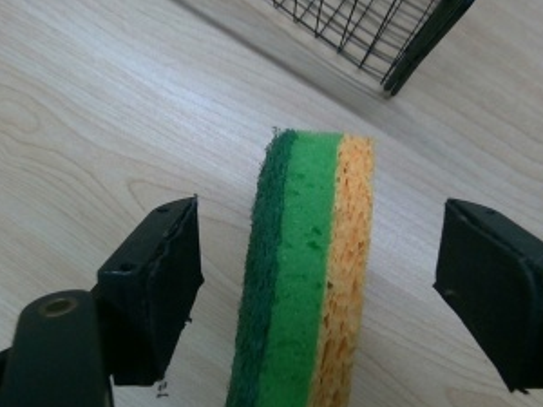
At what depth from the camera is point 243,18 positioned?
20.1cm

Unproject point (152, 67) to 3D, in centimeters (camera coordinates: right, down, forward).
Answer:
(-5.9, -6.8, 19.9)

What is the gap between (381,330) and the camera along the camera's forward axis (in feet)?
0.594

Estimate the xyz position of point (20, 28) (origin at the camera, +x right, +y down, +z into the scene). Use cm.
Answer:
(-12.8, -9.0, 20.3)

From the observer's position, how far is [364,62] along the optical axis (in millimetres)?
196

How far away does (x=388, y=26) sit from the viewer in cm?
19.8

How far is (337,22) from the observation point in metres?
0.199

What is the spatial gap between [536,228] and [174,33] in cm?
20.4

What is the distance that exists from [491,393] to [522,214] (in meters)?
0.085

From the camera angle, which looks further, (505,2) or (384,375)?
(505,2)

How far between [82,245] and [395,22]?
0.624ft

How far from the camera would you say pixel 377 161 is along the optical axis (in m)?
0.191

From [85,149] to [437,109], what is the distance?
0.175 meters

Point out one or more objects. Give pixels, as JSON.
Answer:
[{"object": "sponge", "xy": [306, 281]}]

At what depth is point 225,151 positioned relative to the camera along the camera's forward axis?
0.193 metres

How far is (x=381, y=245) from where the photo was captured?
0.610 ft
